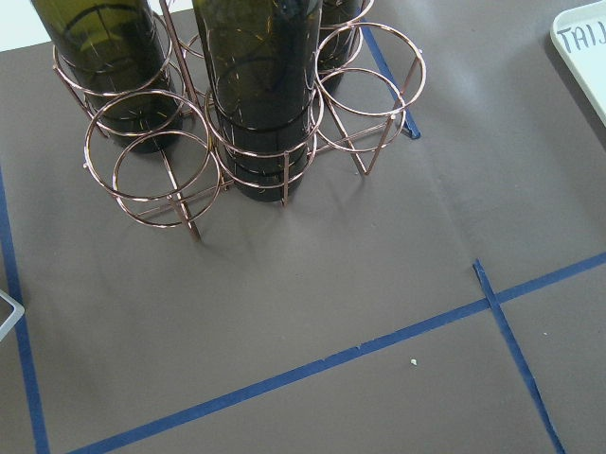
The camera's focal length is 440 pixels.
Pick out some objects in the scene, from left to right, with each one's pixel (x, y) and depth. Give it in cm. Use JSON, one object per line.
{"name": "white plastic object", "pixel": [18, 310], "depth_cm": 37.2}
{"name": "dark green glass bottle", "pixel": [107, 45], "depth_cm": 30.9}
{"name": "dark green glass bottle", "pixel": [259, 54], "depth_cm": 25.3}
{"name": "dark green glass bottle", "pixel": [337, 51], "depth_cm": 40.7}
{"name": "copper wire bottle rack", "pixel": [374, 150], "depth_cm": 44.6}
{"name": "white plastic object", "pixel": [579, 34], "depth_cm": 51.0}

